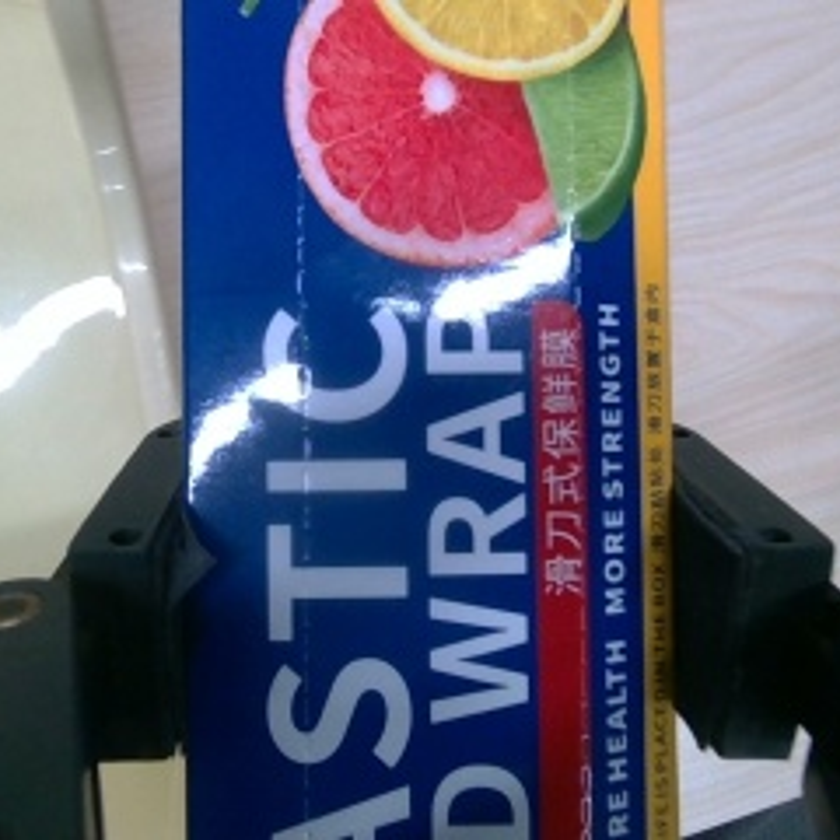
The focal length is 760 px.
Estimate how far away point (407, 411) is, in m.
0.082
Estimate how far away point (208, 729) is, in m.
0.080
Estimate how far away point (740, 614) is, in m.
0.074
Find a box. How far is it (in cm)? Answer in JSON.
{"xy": [428, 204], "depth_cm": 8.3}
